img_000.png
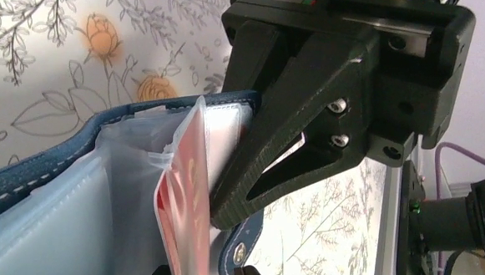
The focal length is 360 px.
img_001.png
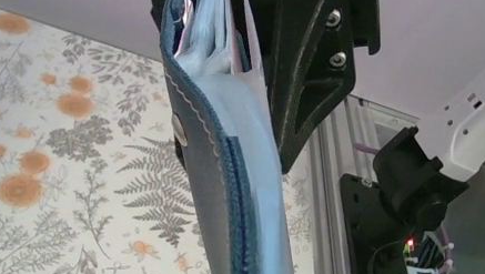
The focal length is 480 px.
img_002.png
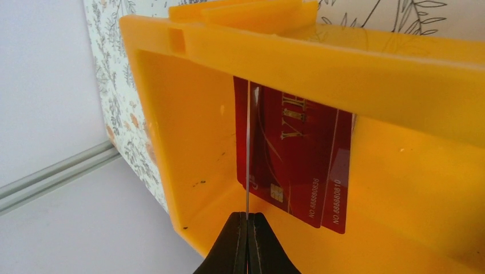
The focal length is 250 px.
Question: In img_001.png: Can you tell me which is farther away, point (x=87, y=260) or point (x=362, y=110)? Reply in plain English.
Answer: Between point (x=87, y=260) and point (x=362, y=110), the one lying at greater depth is point (x=362, y=110).

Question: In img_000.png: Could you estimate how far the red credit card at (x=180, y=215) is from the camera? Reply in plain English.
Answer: The red credit card at (x=180, y=215) is at a depth of 9 centimetres.

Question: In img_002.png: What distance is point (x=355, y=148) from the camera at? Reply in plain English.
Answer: Along the camera's viewing axis, point (x=355, y=148) is 13 centimetres out.

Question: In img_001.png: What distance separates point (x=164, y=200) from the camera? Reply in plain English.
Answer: The range from the camera to point (x=164, y=200) is 52 centimetres.

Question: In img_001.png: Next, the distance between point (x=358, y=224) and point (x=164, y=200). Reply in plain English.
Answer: The direct distance between point (x=358, y=224) and point (x=164, y=200) works out to 23 centimetres.

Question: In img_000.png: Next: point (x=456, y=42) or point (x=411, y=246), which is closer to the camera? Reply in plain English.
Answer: Comparing point (x=456, y=42) and point (x=411, y=246), the smaller distance from the camera belongs to point (x=456, y=42).

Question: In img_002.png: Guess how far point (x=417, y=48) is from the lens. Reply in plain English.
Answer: The estimated depth of point (x=417, y=48) from the camera is 8 centimetres.

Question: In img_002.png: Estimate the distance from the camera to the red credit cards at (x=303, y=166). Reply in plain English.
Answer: In camera coordinates, the red credit cards at (x=303, y=166) have a depth of 12 centimetres.

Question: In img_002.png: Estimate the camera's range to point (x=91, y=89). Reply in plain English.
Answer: Point (x=91, y=89) sits 38 centimetres from the camera.

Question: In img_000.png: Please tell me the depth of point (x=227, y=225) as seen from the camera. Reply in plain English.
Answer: Along the camera's viewing axis, point (x=227, y=225) is 14 centimetres out.

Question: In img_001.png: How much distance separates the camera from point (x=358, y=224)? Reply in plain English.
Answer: Point (x=358, y=224) is at a depth of 57 centimetres.

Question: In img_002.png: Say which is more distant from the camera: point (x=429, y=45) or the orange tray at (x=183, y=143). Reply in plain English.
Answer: Seen from the camera, of point (x=429, y=45) and the orange tray at (x=183, y=143) the further one is the orange tray at (x=183, y=143).

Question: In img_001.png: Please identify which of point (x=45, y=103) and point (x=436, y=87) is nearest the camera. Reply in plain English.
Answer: Of point (x=45, y=103) and point (x=436, y=87), the lower depth value goes to point (x=45, y=103).

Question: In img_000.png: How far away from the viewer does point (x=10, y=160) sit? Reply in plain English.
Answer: The distance between the lens and point (x=10, y=160) is 11 centimetres.

